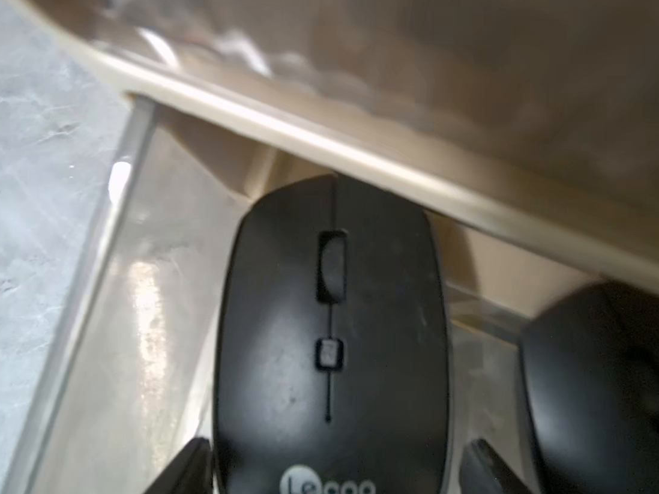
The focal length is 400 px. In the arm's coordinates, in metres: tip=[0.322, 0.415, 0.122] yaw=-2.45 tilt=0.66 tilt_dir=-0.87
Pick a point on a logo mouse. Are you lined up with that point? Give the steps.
Logo mouse: pixel (332, 384)
Where the gripper would land, going straight down: (337, 461)
Error right in the image ≈ -0.002 m
Error up in the image ≈ 0.017 m
Image right, in the arm's axes = (cos(yaw), sin(yaw)) = (cos(-2.45), sin(-2.45)) = (-0.770, -0.638)
Image up, in the arm's axes = (-sin(yaw), cos(yaw)) = (0.638, -0.770)
Move = error right × image right + error up × image up = -0.002 × (-0.770, -0.638) + 0.017 × (0.638, -0.770) = (0.012, -0.012) m
Target = tip + move = (0.322, 0.415) + (0.012, -0.012) = (0.334, 0.403) m
Distance to move = √(0.012² + (-0.012)²) = 0.017 m
Lined up (within 0.02 m)? 0.017 < 0.02, so yes
